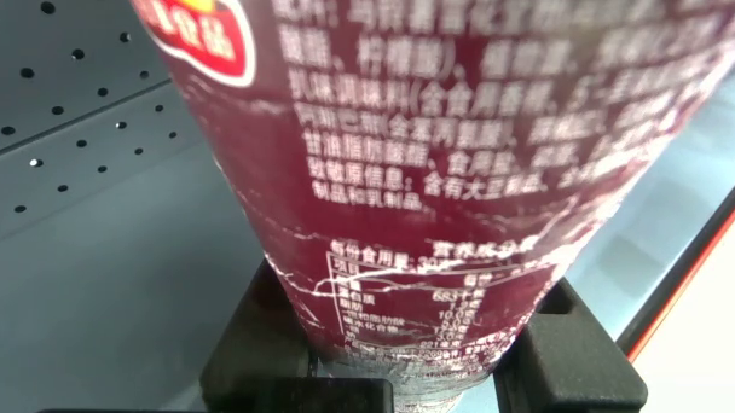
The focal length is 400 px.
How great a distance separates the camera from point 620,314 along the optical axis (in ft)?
0.781

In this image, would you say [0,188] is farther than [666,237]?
No

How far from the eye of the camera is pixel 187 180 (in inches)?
9.80

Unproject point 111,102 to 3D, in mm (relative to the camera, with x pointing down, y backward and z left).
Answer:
(-53, -200, 131)

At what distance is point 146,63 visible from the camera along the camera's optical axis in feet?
0.664

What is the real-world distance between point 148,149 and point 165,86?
0.038 meters

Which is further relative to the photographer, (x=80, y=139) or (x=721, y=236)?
(x=721, y=236)

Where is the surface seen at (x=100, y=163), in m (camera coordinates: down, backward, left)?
(-0.023, -0.214, 0.146)

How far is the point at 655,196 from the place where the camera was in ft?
0.982

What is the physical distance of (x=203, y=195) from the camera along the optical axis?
246 mm

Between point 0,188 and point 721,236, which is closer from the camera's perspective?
point 0,188

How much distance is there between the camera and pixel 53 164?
0.653ft

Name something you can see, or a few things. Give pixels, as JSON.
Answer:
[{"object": "can", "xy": [438, 170]}]

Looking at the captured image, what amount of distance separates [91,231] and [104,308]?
4.7 centimetres

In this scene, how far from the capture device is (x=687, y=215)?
29.3 cm

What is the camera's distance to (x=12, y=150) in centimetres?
18.4

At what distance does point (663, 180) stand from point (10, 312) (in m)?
0.436

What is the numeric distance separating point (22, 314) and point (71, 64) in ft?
0.418
